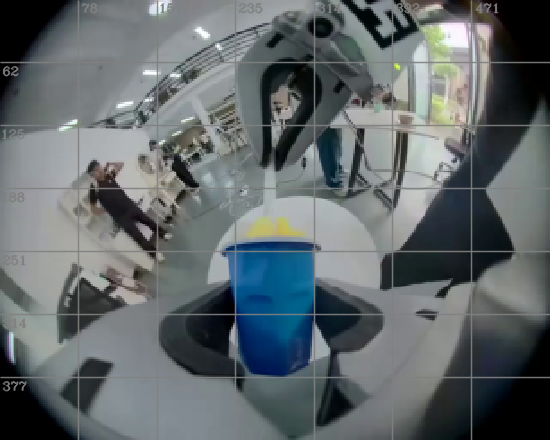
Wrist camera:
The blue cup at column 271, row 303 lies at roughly 5.7 centimetres from the camera.
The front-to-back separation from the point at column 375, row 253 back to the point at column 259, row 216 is 22.3 centimetres.
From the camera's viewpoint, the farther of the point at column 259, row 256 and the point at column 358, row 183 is the point at column 358, row 183.
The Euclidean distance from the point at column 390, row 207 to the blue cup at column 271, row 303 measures 160.5 centimetres.
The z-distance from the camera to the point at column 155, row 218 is 201.7 centimetres.
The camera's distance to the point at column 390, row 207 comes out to 107.9 centimetres.
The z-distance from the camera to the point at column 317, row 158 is 206.2 centimetres.
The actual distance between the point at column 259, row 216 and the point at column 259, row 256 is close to 42.9 centimetres.
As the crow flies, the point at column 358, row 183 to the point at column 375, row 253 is 143.5 centimetres.
